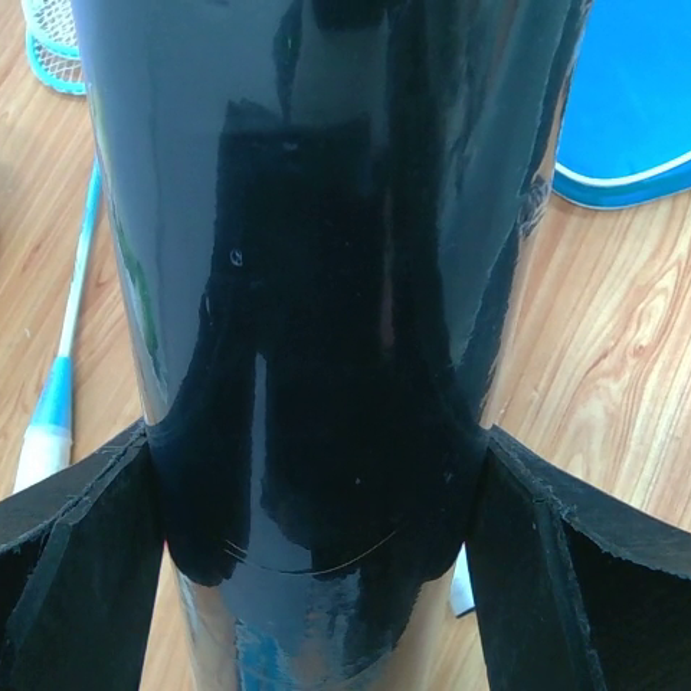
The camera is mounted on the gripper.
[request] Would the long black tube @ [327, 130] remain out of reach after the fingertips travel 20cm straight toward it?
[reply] no
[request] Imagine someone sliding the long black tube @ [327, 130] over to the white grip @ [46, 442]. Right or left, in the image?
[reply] left
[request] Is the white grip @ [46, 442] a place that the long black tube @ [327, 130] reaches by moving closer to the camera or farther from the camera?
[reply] farther
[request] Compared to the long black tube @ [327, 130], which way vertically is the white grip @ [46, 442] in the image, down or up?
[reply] down
